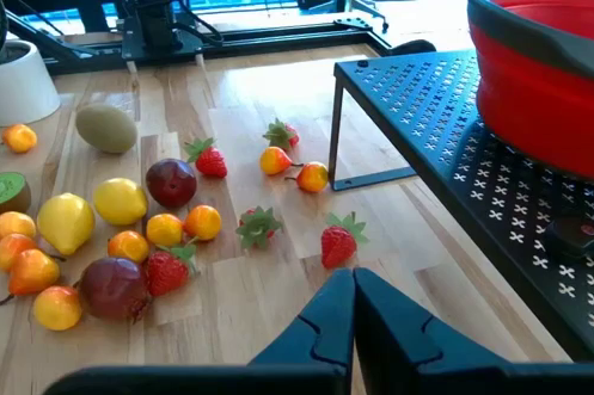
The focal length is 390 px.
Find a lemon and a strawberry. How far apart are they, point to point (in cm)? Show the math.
Lemon: at (120, 202), depth ~ 34.6 cm
Strawberry: at (341, 236), depth ~ 33.1 cm
Gap in the image plane ~ 20.0 cm
Depth gap = 34.6 - 33.1 = 1.5 cm
Total distance = sqrt(gap in the image plane**2 + depth gap**2) = sqrt(20.0**2 + 1.5**2) = 20.1 cm
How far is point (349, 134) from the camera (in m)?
0.501
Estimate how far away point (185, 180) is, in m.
0.371
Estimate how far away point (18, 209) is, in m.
0.357
